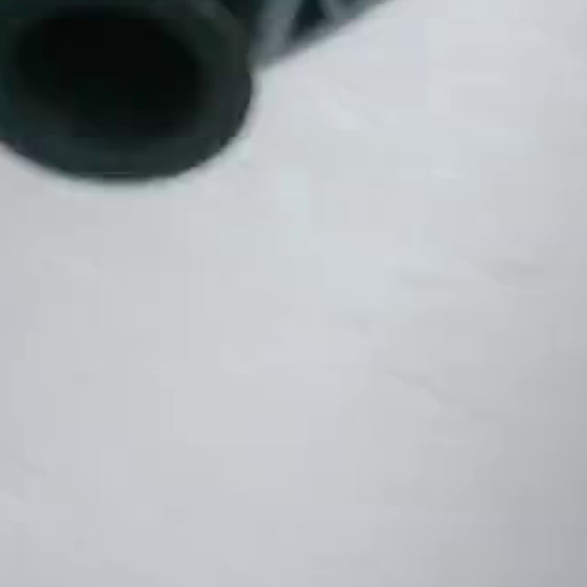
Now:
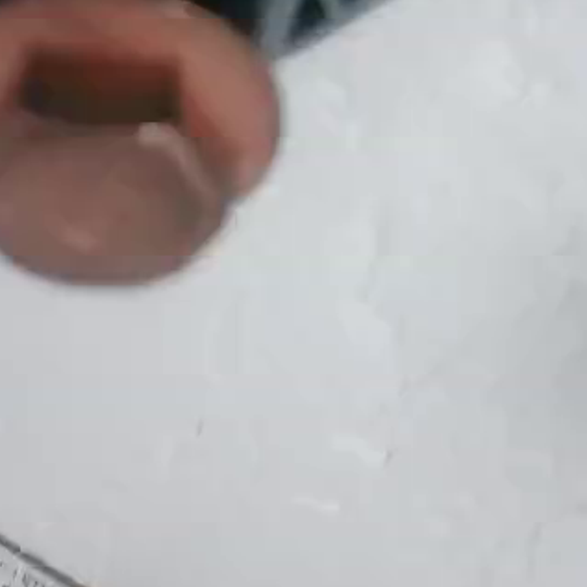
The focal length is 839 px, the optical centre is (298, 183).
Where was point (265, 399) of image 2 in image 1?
[212, 233]
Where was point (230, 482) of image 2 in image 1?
[193, 314]
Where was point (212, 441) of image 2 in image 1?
[167, 284]
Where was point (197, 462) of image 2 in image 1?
[157, 306]
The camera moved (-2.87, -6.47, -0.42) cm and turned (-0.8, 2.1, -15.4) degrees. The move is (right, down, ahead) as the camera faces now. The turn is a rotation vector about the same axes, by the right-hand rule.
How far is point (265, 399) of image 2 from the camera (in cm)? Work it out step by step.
Match in image 1: (212, 233)
Lens distortion: small
Without the rotation = (212, 233) rotated by (0.8, -2.1, 15.4) degrees = (173, 193)
Parallax in y = 193 - 399 = -206 px
Pixels from centre = 193 - 183 = 10 px
Depth = (focal length * move down - pixels from centre * move ahead) / parallax = (839 * (-6.47) - 10 * (-0.42)) / (-206) = (-5428.33 - (-4.2)) / (-206) = -5424.13 / (-206) = 26.3 cm
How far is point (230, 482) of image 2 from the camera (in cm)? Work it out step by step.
Match in image 1: (193, 314)
Lens distortion: small
Without the rotation = (193, 314) rotated by (0.8, -2.1, 15.4) degrees = (133, 266)
Parallax in y = 266 - 482 = -216 px
Pixels from centre = 266 - 183 = 83 px
Depth = (focal length * move down - pixels from centre * move ahead) / parallax = (839 * (-6.47) - 83 * (-0.42)) / (-216) = (-5428.33 - (-34.86)) / (-216) = -5393.47 / (-216) = 25.0 cm
